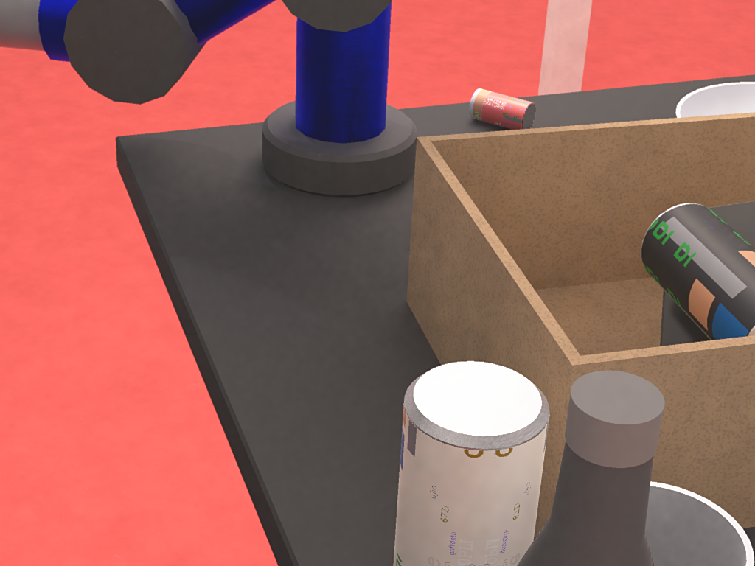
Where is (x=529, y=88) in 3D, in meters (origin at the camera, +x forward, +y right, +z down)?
(3.289, 0.352, -0.453)

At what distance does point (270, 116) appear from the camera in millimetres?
1109

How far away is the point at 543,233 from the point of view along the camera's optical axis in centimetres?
93.8

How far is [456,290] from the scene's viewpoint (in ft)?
2.742

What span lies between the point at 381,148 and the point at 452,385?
446mm

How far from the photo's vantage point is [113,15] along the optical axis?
101.8 cm

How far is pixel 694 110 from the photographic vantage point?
1174mm

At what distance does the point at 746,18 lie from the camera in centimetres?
377.2

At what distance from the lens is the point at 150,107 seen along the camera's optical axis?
3101mm

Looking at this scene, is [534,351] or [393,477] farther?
[393,477]

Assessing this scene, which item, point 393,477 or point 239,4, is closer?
point 393,477

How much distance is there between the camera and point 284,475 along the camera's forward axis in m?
0.780

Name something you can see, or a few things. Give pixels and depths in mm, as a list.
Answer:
- battery (501, 110): 1180 mm

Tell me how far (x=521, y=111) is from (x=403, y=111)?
4.17 inches

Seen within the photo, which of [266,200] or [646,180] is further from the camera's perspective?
[266,200]

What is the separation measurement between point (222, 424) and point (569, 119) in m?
0.495

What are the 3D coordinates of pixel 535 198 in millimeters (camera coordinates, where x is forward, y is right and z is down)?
(922, 103, -55)

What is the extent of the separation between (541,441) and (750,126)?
393 millimetres
